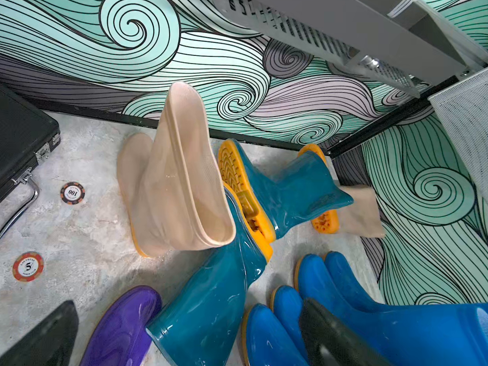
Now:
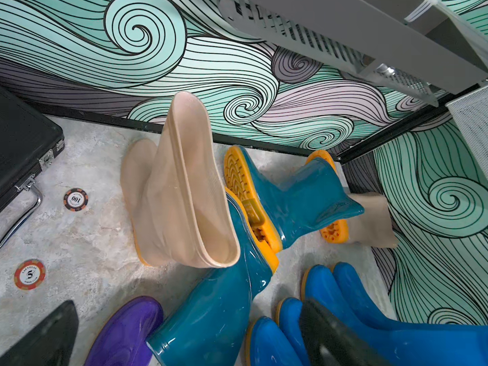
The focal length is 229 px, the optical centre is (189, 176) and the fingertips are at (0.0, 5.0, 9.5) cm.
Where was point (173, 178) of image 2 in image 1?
[171, 167]
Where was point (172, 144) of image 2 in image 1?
[170, 134]
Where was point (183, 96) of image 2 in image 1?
[179, 86]
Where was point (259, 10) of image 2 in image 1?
[252, 5]
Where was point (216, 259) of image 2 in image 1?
[214, 238]
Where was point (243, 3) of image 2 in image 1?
out of view
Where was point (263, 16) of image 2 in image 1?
[255, 11]
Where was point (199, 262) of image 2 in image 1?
[198, 244]
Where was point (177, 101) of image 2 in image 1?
[174, 92]
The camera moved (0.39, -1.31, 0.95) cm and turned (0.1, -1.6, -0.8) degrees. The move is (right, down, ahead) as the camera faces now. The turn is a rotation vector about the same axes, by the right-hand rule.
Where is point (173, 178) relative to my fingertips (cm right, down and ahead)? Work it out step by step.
In image 1: (171, 167)
Lens distortion: small, but non-square pixels can throw off triangulation
Depth ≈ 22.8 cm
Right of the camera = (x - centre x) * depth / focal length = (173 - 189) * 22.8 / 229 = -1.6 cm
Down from the camera = (y - centre y) * depth / focal length = (178 - 176) * 22.8 / 229 = 0.2 cm
From the fingertips = (right, down, depth) - fingertips = (-1.6, 0.2, 22.8) - (0.0, 5.0, 9.5) = (-1.6, -4.8, 13.3) cm
Between the fingers? no
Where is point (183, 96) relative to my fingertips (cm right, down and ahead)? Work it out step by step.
In image 1: (179, 86)
Lens distortion: small, but non-square pixels can throw off triangulation
Depth ≈ 24.1 cm
Right of the camera ≈ -0.7 cm
Down from the camera ≈ -7.9 cm
From the fingertips = (right, down, depth) - fingertips = (-0.7, -7.9, 24.1) - (0.0, 5.0, 9.5) = (-0.7, -12.9, 14.6) cm
Between the fingers? no
